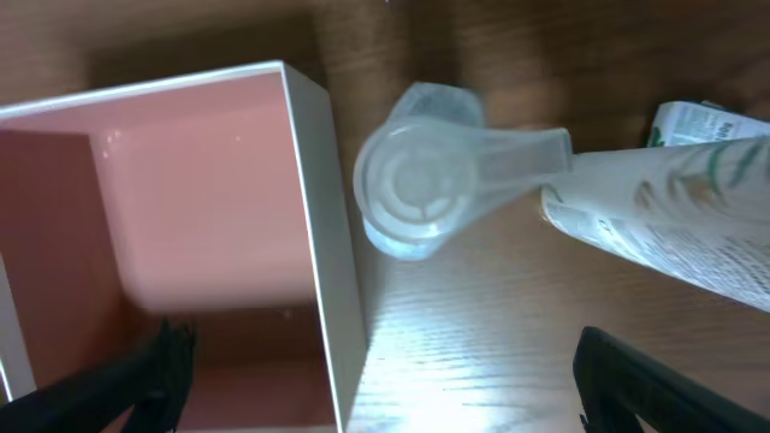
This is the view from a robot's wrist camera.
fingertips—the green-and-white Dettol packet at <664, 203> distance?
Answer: About 9.1 centimetres.
